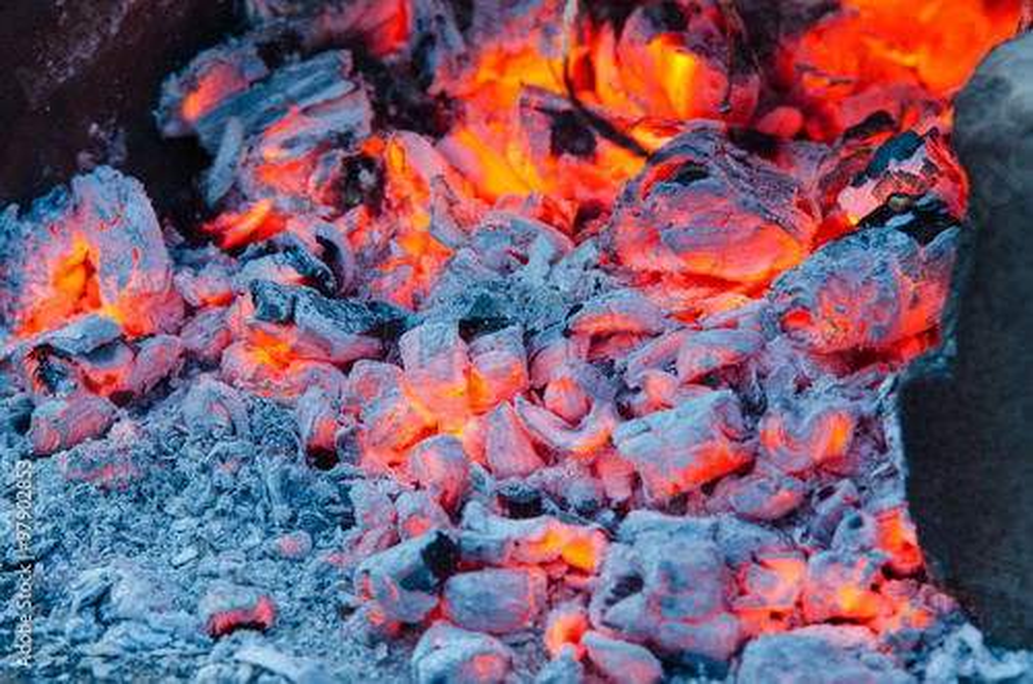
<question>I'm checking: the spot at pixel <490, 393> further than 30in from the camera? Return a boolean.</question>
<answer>False</answer>
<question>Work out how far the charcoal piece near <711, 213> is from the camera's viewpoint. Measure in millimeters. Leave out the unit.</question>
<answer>516</answer>
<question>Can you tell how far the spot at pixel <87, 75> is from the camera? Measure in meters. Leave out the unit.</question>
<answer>0.569</answer>
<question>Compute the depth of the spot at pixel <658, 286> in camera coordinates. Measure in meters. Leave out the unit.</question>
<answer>0.534</answer>
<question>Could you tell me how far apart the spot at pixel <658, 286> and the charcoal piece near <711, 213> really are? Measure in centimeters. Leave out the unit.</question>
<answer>3.6</answer>
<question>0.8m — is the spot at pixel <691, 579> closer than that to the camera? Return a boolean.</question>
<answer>True</answer>
